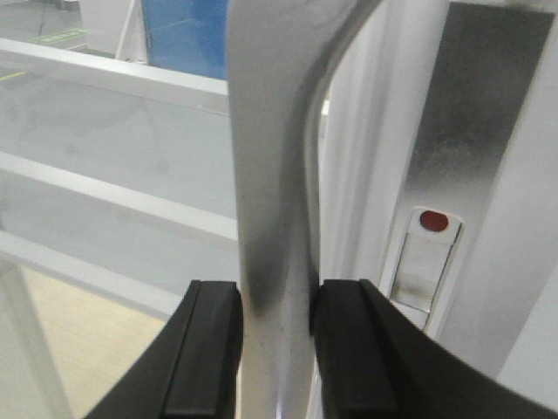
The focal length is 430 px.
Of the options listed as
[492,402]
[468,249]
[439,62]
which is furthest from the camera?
[468,249]

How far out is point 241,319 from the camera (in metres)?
0.108

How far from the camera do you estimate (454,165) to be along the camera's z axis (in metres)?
0.203

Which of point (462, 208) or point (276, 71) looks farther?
point (462, 208)

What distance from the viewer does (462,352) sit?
240 millimetres

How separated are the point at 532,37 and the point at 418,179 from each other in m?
0.076

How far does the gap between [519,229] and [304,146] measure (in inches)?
6.72

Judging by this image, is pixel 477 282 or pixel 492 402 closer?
pixel 492 402

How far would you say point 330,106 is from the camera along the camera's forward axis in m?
0.235

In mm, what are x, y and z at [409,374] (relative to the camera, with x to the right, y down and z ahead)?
(21, 28, 69)

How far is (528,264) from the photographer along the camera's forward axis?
221mm

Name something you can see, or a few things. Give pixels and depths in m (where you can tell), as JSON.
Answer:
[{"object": "curved grey handle", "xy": [270, 175], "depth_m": 0.092}, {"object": "metal latch plate", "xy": [427, 262]}]

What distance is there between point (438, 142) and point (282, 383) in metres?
0.134

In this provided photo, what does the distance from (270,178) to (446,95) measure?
0.442 ft

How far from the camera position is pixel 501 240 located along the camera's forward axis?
0.219 meters

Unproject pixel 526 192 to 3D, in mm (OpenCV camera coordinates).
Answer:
(115, -1, 203)

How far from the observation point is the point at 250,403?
13.5 centimetres

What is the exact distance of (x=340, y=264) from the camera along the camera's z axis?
0.862 ft
